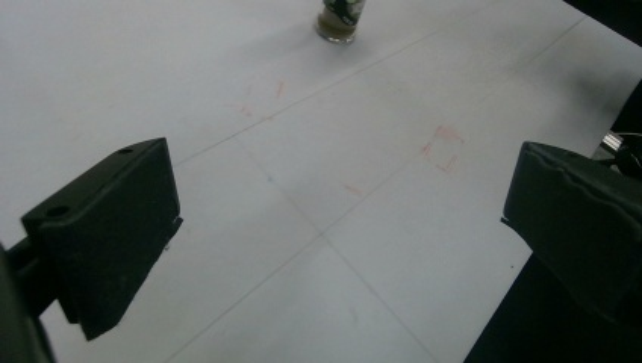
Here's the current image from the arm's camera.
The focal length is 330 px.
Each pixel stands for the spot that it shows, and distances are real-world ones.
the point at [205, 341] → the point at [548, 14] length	0.573 m.
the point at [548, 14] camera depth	0.458 m.
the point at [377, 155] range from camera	0.252 m.
